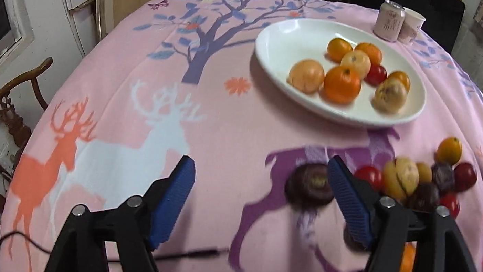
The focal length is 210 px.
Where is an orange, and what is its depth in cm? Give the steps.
Pixel: (341, 84)
Edge pixels: (336, 103), (348, 66)
Apparent size = √((348 - 336)² + (103 - 66)²) = 39 px
Real size ≈ 4.3 cm
Distance from the camera = focal length · real size / apparent size = 210 · 4.3 / 39 = 23.2 cm
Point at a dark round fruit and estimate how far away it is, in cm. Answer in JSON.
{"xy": [308, 190], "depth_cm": 15.2}
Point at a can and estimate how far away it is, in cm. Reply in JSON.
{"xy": [390, 18], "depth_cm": 38.9}
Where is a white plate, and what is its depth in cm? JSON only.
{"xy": [287, 42], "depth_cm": 32.2}
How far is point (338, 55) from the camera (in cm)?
29.4
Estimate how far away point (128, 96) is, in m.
0.222
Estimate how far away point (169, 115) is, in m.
0.216
